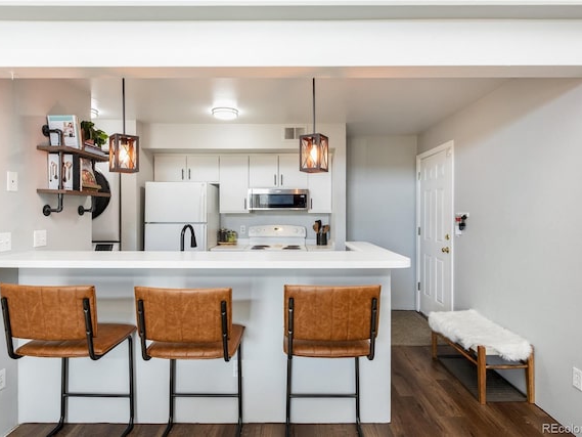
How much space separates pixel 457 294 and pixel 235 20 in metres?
3.17

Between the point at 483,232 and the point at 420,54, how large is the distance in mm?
1874

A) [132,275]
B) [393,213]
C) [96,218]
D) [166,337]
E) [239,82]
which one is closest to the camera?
[166,337]

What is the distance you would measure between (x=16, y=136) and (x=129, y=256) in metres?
1.04

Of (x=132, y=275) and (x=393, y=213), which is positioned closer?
(x=132, y=275)

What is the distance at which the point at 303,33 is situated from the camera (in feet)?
5.80

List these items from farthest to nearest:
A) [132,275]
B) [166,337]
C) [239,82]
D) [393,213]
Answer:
[393,213] → [239,82] → [132,275] → [166,337]

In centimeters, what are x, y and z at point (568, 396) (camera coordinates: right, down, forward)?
(168, 108, 210)

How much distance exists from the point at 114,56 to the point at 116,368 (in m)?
1.82

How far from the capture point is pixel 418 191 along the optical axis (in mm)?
4485

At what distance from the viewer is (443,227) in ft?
12.4

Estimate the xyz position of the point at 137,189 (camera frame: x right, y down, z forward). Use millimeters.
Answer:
(-1748, -326, 3806)

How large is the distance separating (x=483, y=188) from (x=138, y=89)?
3088 mm

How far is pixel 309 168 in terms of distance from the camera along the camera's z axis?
2.26 meters

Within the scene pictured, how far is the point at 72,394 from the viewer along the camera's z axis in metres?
1.96

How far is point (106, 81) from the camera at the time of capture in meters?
2.62

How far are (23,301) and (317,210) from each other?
3135 millimetres

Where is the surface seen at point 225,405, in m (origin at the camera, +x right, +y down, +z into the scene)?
(-0.41, 1.17, 2.11)

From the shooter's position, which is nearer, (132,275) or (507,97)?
(132,275)

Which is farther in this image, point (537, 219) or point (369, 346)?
point (537, 219)

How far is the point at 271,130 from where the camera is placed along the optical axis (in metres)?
3.94

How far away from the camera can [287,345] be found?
5.72 feet

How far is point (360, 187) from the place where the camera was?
4.60 m
